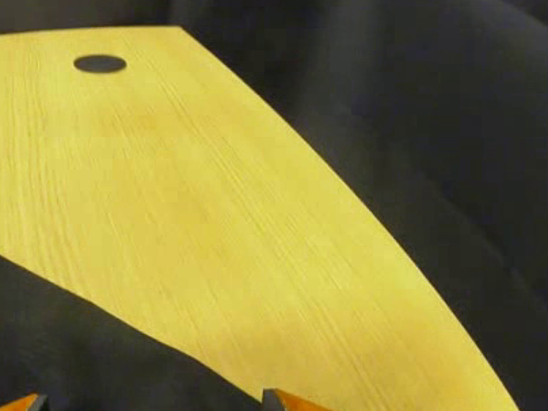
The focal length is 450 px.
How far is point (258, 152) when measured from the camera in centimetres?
30.9

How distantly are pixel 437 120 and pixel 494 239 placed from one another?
199 millimetres

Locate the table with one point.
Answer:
(156,174)

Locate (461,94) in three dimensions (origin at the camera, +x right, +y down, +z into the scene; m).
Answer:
(0.282, -0.184, 0.596)

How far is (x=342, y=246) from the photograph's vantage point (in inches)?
9.93

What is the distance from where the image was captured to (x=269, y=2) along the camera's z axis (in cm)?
58.3

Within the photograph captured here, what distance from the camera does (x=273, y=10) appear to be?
1.956 ft

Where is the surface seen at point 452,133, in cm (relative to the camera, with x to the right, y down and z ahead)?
(25.9, -11.8, 59.7)

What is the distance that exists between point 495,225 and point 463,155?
11.5 cm

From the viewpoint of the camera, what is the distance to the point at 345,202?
288mm

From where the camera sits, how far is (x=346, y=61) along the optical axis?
2.213 ft

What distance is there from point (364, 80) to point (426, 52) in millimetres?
116

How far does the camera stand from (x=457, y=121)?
1.950 ft

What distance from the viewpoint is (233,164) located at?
29.0 cm

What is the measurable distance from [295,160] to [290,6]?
41.7 cm
